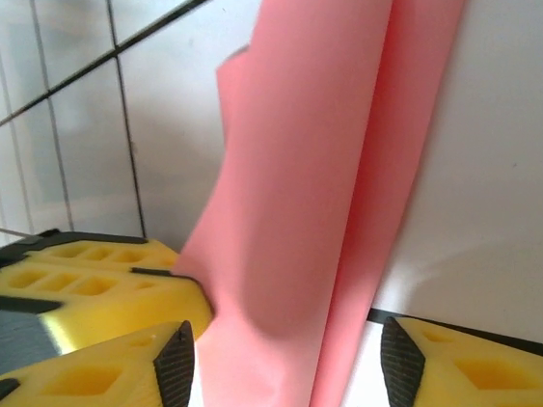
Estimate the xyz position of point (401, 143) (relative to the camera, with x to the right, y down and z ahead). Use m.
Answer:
(0.030, -0.014, 0.087)

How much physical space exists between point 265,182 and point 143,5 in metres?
0.100

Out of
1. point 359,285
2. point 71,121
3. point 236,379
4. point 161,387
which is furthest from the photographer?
point 71,121

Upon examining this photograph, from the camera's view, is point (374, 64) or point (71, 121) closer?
point (374, 64)

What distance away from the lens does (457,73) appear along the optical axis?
0.252 feet

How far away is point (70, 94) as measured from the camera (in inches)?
8.56

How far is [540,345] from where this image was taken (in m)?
0.075

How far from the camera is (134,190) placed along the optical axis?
183 mm

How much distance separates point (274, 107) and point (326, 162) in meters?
0.025

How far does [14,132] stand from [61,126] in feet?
0.352

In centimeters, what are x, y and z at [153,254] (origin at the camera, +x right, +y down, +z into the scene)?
(-4.1, 1.8, 13.3)

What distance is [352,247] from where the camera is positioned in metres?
0.099

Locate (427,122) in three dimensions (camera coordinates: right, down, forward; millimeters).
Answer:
(34, -18, 82)

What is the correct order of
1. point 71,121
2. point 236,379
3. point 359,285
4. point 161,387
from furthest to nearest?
1. point 71,121
2. point 236,379
3. point 359,285
4. point 161,387

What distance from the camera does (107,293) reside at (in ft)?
0.343

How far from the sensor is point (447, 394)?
0.202 feet

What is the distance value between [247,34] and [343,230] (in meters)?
0.066

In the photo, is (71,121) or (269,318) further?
(71,121)

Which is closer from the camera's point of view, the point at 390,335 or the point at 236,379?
the point at 390,335

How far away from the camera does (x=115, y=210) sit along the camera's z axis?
0.202m

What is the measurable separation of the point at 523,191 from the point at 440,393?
0.041 meters

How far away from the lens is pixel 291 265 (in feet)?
0.340
